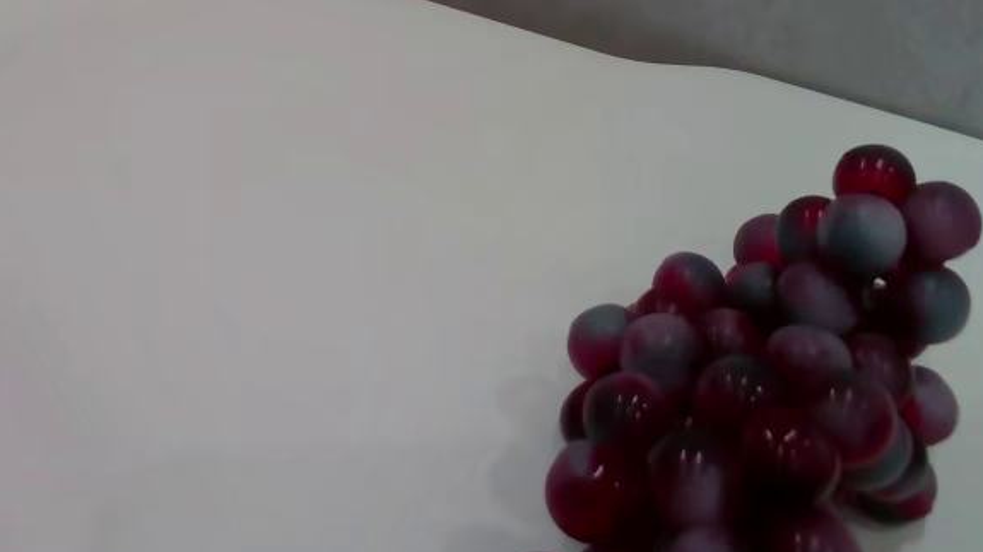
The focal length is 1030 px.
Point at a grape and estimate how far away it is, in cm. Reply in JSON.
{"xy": [941, 211], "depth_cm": 21.8}
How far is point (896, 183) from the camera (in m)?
0.225
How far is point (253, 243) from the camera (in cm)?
31.6
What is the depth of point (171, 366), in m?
0.267
